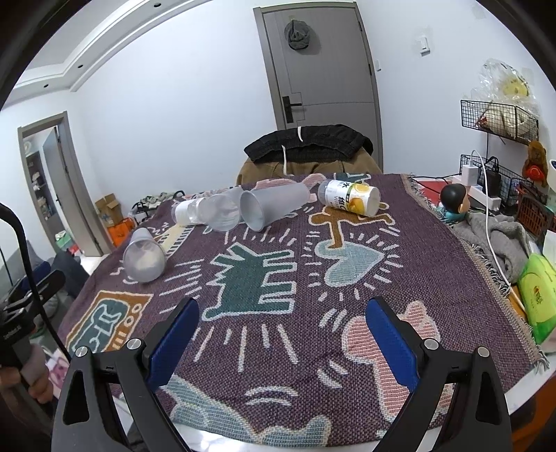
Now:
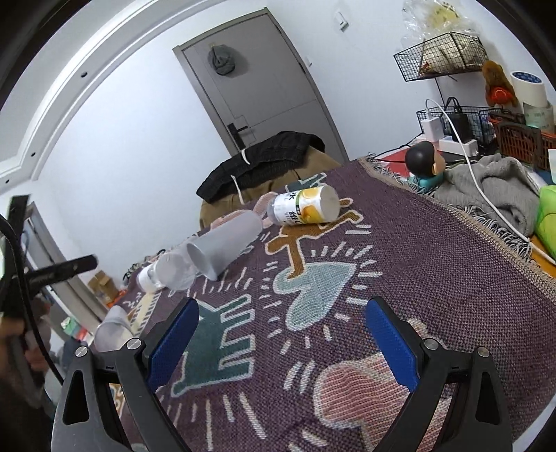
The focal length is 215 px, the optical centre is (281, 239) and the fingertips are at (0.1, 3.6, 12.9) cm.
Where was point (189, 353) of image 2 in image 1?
[227, 285]
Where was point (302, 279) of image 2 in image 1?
[341, 252]
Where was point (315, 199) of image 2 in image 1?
[364, 195]
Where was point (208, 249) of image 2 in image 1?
[262, 203]
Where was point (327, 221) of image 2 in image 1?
[366, 215]
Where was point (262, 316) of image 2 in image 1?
[304, 269]
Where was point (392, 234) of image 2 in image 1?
[414, 242]
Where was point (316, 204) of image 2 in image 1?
[364, 199]
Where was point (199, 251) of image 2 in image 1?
[256, 202]
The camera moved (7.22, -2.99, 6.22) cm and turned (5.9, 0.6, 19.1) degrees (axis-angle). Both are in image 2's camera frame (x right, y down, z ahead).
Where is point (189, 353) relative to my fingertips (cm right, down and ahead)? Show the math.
In image 1: (227, 285)
Lens distortion: too large to triangulate
Depth ≈ 24.3 cm
Right of the camera ≈ -12.5 cm
Down from the camera ≈ 15.5 cm
From the fingertips = (right, down, depth) - fingertips = (-12.5, 15.5, 24.3) - (0.1, 3.6, 12.9) = (-12.6, 11.9, 11.4) cm
Between the fingers? no
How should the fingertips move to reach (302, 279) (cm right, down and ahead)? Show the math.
In image 1: (341, 252)
Lens distortion: small
Corrected for the turn = (341, 252) rotated by (-5.9, -0.6, -19.1) degrees = (344, 254)
Disparity in x = 344 - 302 = 42 px
Pixels from centre = 344 - 281 = 63 px
Depth = (focal length · move right - pixels from centre · move ahead) / disparity = (215 · 7.22 - 63 · 6.22) / 42 = (1552.3 - 391.86) / 42 = 1160.44 / 42 = 27.6 cm
Right of the camera ≈ 2.8 cm
Down from the camera ≈ 5.3 cm
From the fingertips = (right, down, depth) - fingertips = (2.8, 5.3, 27.6) - (0.1, 3.6, 12.9) = (2.7, 1.7, 14.7) cm
Between the fingers? no
